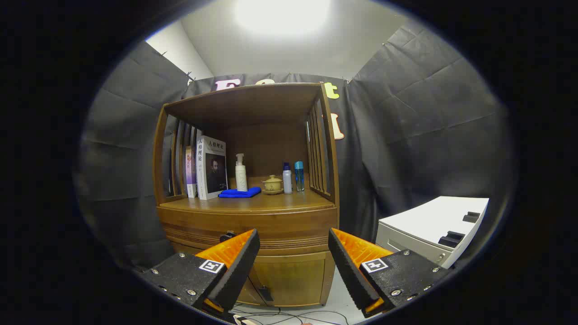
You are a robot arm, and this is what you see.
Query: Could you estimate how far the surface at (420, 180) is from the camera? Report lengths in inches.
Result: Around 26.1 in
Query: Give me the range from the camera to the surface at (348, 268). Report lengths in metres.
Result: Around 0.073 m
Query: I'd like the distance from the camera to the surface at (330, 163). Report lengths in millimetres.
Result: Around 361 mm
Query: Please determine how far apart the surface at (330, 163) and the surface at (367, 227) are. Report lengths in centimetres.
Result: Around 114.0 cm
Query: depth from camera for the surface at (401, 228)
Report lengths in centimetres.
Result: Around 33.3 cm
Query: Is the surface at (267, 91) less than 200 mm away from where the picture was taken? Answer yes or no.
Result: No
